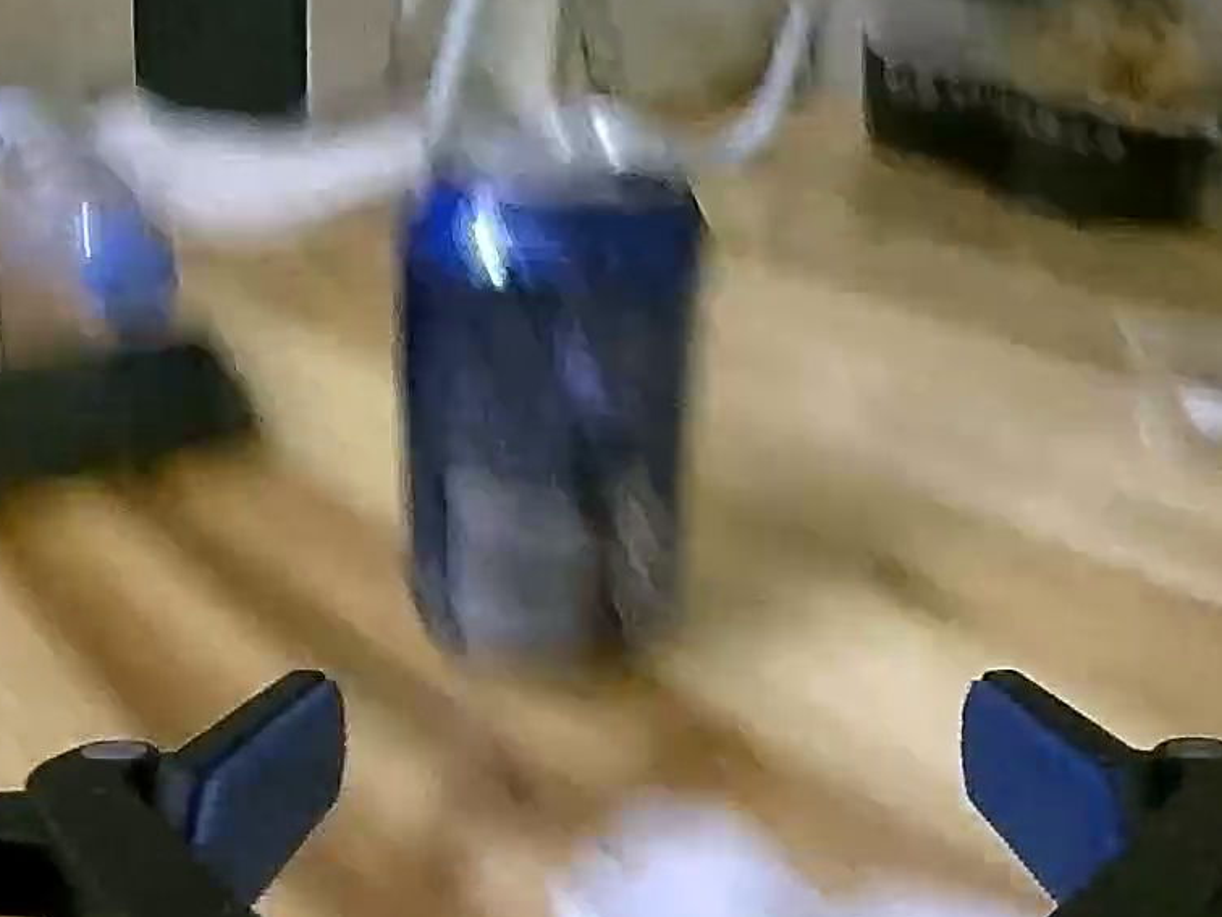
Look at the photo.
Question: Fingers open to 3 cm. Is the blue can seen at [545, 321] narrow enough for them?
Answer: no

Question: Toward the plastic bottle seen at [68, 254], how far does the blue can seen at [545, 321] need to go in each camera direction: left/right, up/down, forward/back? Report lengths in centimeters.
Answer: 16.0 to the left / 3.2 up / 12.9 forward

